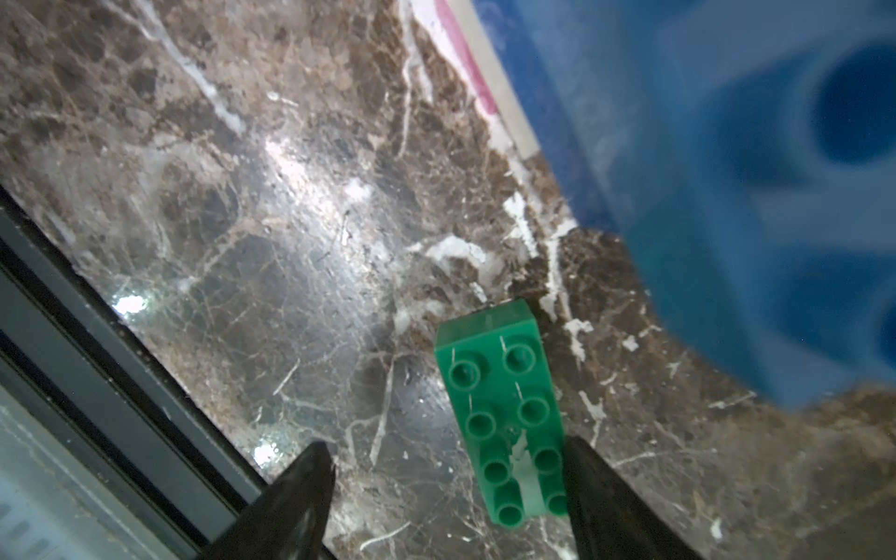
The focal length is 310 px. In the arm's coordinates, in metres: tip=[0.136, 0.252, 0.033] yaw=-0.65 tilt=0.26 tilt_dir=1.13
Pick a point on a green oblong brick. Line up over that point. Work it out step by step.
Green oblong brick: pixel (504, 421)
Where the gripper would land: (451, 408)
Gap right in the image ≈ 0.017 m
Gap up in the image ≈ 0.011 m, after correcting for the viewing angle (in raw pixels, the point is below the landing spot)
Image right, in the arm's axes = (cos(yaw), sin(yaw)) = (cos(-0.65), sin(-0.65)) = (0.796, -0.605)
Image up, in the arm's axes = (-sin(yaw), cos(yaw)) = (0.605, 0.796)
Move = gap right * image right + gap up * image up = 0.017 * (0.796, -0.605) + 0.011 * (0.605, 0.796) = (0.020, -0.002) m
Goal = tip + move = (0.136, 0.252) + (0.020, -0.002) = (0.156, 0.250) m
Distance to move = sqrt(0.020^2 + (-0.002)^2) = 0.02010 m
Already lined up (within 0.02 m)? 0.02010 >= 0.02, so no
